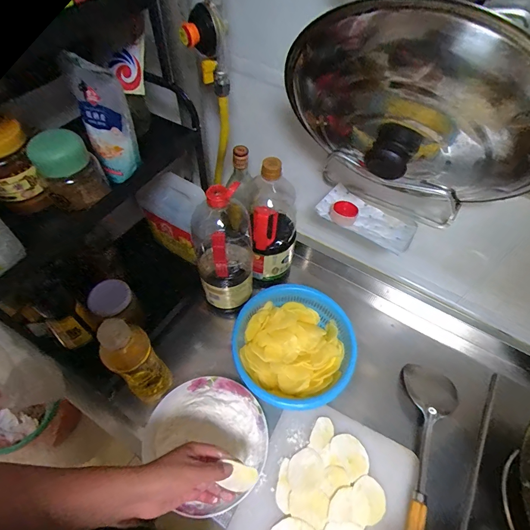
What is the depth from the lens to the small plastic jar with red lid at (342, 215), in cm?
56.2
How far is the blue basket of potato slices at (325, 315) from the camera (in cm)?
61.4
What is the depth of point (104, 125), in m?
0.411
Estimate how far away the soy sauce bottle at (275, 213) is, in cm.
65.9
